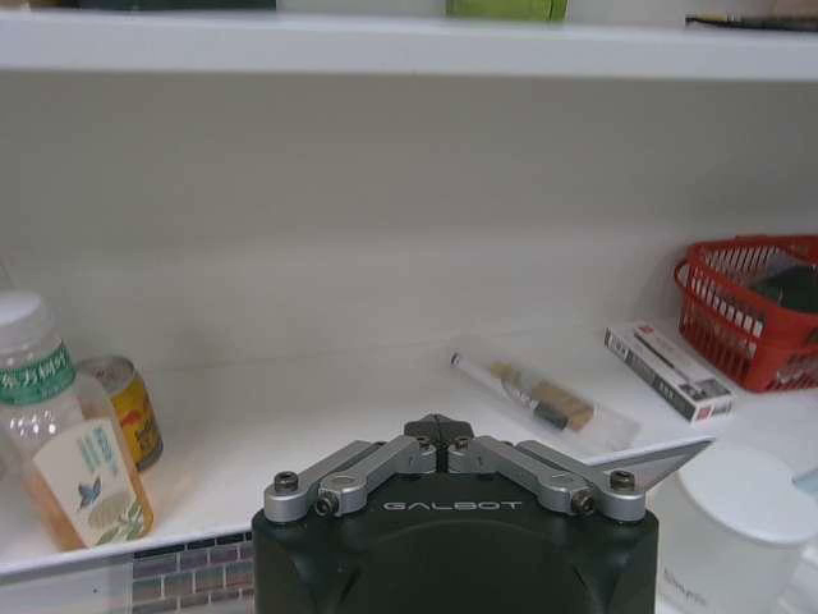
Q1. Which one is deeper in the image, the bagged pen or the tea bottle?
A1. The bagged pen.

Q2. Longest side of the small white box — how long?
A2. 5.8 inches.

